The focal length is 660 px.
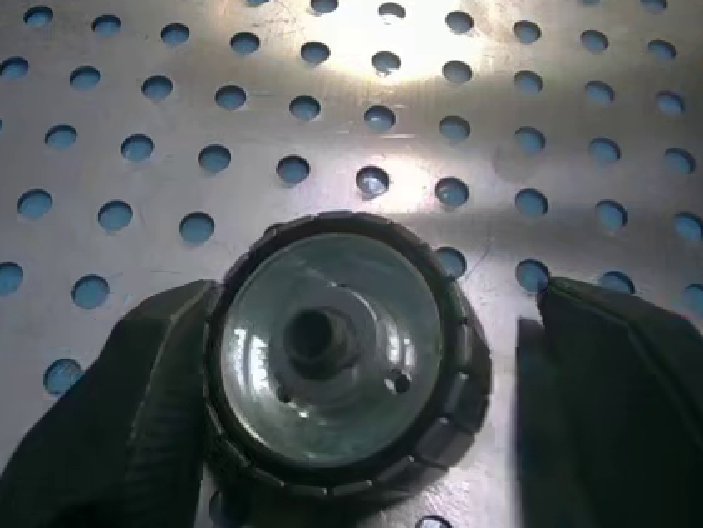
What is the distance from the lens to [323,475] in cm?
8.9

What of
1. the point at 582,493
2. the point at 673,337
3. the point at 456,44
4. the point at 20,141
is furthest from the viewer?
the point at 456,44

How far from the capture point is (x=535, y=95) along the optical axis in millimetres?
135

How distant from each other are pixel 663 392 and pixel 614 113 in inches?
3.12

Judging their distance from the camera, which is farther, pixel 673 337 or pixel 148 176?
pixel 148 176

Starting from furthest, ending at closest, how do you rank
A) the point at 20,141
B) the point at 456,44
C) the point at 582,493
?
the point at 456,44
the point at 20,141
the point at 582,493

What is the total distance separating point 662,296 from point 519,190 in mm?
31

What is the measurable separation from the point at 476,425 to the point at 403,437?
0.040 ft

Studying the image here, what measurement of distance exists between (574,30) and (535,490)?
99 mm

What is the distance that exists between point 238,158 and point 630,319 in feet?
0.240

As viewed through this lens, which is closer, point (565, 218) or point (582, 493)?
point (582, 493)

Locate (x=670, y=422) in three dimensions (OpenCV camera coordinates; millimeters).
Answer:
(33, 17, 71)

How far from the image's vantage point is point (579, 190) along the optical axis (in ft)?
0.407

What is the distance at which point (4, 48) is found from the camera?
0.130 m

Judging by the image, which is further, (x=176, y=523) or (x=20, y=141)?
(x=20, y=141)

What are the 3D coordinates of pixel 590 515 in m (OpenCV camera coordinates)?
(0.035, 0.037, 0.098)

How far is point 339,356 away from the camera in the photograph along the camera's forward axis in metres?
0.093

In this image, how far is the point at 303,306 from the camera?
9.7 cm

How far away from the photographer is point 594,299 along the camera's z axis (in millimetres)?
96

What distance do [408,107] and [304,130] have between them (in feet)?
0.071

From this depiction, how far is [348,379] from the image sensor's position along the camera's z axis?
9.4cm

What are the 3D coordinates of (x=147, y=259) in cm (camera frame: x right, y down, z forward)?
(-3.5, -0.1, 11.0)

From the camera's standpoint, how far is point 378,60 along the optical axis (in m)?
0.137
